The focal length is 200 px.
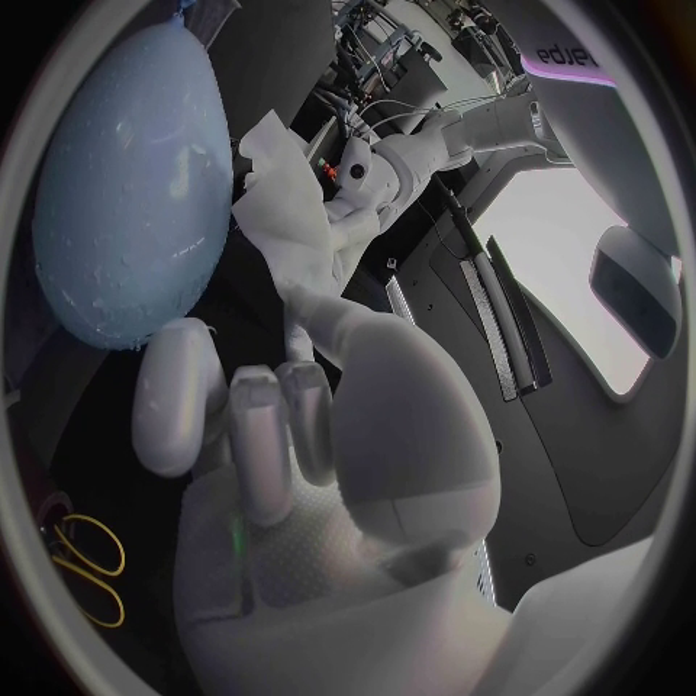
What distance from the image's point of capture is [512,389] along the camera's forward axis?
37.9cm

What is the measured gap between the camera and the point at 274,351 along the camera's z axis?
828mm

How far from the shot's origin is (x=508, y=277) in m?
0.399

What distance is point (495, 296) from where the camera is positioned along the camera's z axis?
1.443 ft

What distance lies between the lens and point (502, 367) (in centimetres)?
40.6
